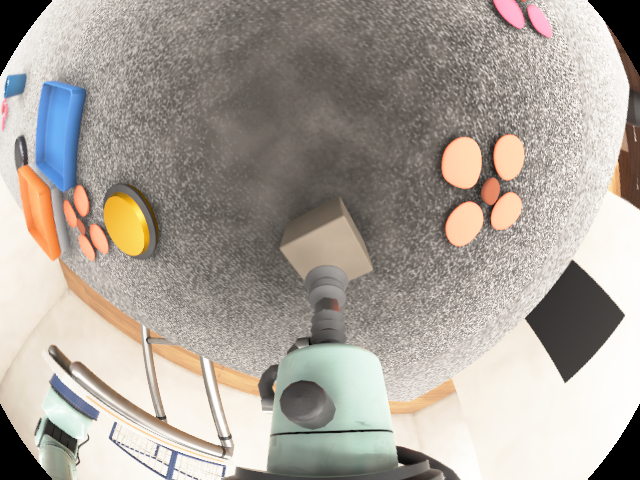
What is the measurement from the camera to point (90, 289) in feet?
4.602

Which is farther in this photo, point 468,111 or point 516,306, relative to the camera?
point 516,306

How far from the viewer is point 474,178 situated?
17.9 centimetres

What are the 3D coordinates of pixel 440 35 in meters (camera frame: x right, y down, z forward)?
(0.116, -0.197, 0.117)

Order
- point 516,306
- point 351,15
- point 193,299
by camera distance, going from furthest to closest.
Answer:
point 516,306
point 193,299
point 351,15

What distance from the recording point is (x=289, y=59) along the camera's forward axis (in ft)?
0.462

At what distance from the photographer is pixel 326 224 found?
0.540 ft

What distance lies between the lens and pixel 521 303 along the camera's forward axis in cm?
29.8

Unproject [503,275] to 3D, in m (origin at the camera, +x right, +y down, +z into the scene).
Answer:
(0.295, 0.057, 0.257)

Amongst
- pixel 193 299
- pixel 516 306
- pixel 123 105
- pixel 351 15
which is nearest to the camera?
pixel 351 15

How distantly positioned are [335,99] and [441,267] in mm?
228

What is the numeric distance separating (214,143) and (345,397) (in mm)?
216

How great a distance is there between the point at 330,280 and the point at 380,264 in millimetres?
147

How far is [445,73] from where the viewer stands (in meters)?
0.138

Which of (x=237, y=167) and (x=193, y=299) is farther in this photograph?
(x=193, y=299)

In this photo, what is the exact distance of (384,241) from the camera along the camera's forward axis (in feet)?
0.748

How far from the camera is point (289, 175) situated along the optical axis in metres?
0.194

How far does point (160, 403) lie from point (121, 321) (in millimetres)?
1812

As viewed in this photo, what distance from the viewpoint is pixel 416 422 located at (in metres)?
2.647

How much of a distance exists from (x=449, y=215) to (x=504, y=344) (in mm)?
1844

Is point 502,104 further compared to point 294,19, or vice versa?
point 502,104

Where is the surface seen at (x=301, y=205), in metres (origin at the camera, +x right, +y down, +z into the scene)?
(-0.018, -0.034, 0.209)

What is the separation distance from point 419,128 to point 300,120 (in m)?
0.110
